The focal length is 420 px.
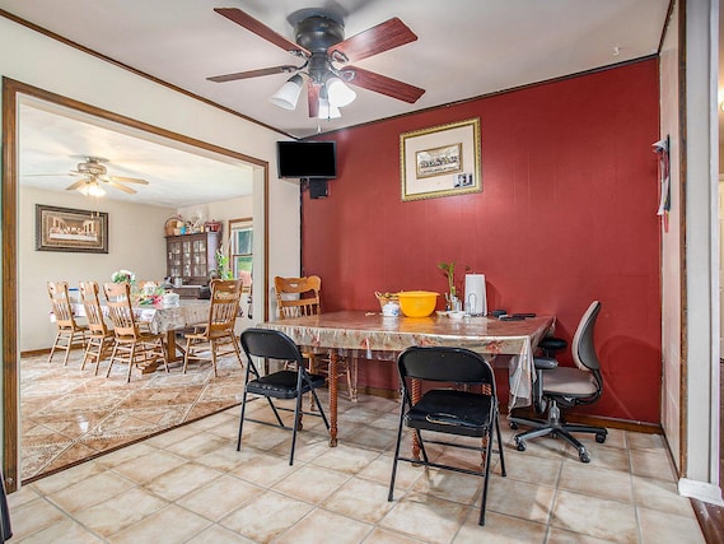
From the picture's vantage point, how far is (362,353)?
2.57 metres

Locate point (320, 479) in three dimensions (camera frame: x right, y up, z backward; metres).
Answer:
(-0.23, -1.14, -2.30)

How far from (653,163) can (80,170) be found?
578 cm

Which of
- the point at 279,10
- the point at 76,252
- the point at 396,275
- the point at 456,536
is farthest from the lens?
the point at 76,252

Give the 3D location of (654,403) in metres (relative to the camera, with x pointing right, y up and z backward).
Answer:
(1.99, -0.89, -2.83)

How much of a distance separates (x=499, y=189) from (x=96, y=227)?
6.55 metres

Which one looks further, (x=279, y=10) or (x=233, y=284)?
(x=233, y=284)

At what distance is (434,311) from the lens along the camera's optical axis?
3448mm

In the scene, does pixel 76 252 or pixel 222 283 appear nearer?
pixel 222 283

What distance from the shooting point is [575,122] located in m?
3.06

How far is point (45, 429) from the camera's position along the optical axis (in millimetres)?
3107

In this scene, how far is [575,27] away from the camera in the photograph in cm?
248

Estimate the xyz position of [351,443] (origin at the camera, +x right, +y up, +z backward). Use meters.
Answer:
(-0.07, -1.14, -2.79)

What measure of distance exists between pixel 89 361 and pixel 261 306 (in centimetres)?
317

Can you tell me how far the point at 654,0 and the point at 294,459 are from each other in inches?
129

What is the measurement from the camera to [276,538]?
5.90 feet

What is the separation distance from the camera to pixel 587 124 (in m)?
3.02

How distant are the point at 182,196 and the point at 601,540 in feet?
23.5

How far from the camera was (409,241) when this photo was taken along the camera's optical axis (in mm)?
3781

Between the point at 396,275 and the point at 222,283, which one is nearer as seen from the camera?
the point at 396,275

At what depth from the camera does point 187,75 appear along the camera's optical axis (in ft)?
9.91

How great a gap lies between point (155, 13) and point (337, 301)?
270 cm

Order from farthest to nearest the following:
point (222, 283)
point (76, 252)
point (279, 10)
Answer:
point (76, 252), point (222, 283), point (279, 10)
